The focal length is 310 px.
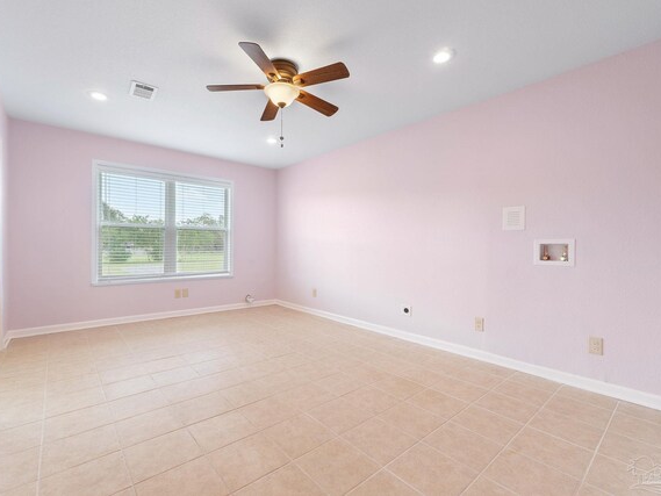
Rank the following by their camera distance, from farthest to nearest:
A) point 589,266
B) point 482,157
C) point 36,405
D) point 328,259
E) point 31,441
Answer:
point 328,259, point 482,157, point 589,266, point 36,405, point 31,441

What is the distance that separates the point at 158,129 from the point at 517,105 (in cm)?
392

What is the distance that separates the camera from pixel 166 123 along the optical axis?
3.62 m

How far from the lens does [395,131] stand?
3.89 meters

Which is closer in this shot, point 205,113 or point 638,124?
point 638,124

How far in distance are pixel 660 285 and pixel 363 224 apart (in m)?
2.82

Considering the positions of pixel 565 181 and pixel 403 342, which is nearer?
pixel 565 181

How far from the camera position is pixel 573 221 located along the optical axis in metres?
2.59

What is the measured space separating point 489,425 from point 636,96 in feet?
8.22

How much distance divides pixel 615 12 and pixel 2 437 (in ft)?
14.3

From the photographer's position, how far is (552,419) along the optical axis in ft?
6.76

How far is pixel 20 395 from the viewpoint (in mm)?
2181

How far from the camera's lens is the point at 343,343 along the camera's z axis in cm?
356

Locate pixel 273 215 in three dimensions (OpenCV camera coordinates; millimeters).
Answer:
(-1077, -610, 5854)

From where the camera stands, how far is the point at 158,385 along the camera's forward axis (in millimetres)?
2410

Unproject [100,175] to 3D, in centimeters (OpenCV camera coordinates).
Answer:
(-306, -96, 407)

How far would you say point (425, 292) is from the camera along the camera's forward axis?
11.7ft

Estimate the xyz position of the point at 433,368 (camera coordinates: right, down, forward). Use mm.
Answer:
(931, 1094, 2870)

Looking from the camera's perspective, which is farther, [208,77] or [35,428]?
[208,77]

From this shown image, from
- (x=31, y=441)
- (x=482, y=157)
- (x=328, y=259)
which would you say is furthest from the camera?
(x=328, y=259)

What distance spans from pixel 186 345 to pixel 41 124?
3.16m

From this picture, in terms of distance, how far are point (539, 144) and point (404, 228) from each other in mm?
1522

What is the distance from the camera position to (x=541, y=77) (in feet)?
8.73
